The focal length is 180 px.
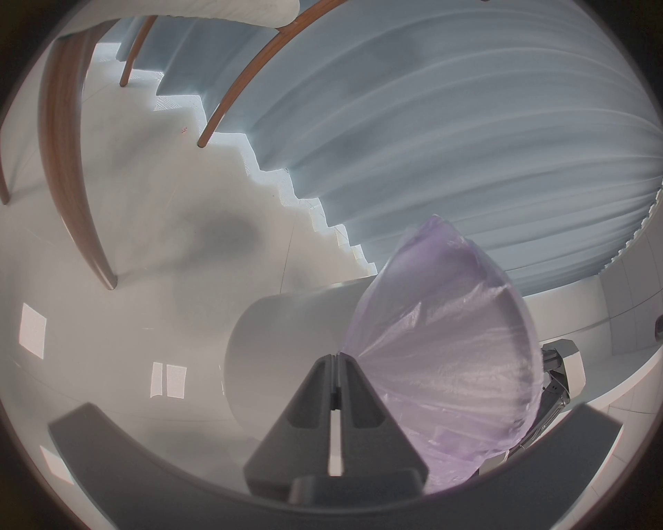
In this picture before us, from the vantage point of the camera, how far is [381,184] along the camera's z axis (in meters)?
0.634

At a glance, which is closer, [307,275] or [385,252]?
[307,275]

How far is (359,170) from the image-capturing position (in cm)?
53.8

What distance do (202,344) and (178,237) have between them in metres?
0.248

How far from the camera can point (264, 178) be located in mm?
578

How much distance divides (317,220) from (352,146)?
1.220 ft

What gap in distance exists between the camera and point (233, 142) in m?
0.478

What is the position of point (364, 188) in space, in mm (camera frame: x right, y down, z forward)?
(131, -306, 672)

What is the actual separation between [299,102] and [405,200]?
0.479 metres

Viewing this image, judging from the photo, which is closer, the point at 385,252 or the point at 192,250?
the point at 192,250

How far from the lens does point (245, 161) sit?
1.689 ft

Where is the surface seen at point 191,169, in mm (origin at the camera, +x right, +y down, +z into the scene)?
(-369, -253, 359)

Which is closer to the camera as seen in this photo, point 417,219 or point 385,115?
point 385,115

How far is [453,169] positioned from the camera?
0.495 m

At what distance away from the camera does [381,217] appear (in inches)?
32.67

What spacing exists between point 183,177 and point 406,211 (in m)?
0.837

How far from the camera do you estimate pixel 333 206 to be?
757 mm

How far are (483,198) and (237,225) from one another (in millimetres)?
918

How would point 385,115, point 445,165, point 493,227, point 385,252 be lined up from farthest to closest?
point 385,252
point 493,227
point 445,165
point 385,115

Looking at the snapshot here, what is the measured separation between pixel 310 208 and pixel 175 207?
542 millimetres

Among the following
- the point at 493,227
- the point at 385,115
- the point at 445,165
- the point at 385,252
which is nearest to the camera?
the point at 385,115

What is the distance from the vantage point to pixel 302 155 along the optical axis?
1.854 ft

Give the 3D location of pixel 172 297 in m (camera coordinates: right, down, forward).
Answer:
(-0.335, 0.068, 0.297)
